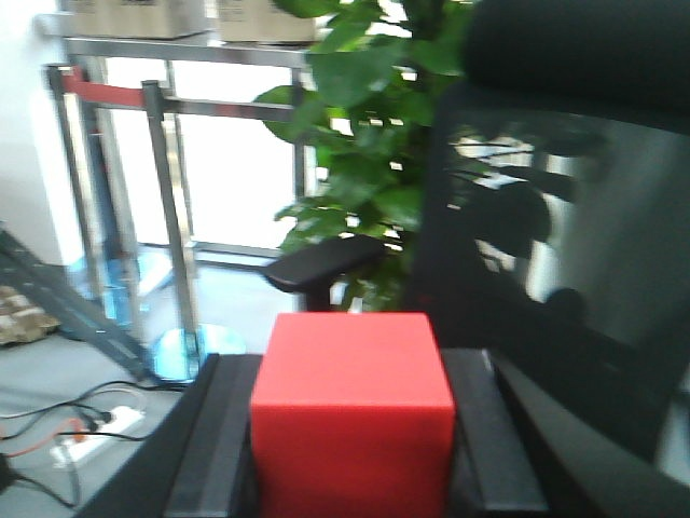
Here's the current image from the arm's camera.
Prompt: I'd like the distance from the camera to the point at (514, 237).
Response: 32.9 inches

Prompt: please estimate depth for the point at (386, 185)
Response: 44.9 inches

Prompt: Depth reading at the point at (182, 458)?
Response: 3.1 inches

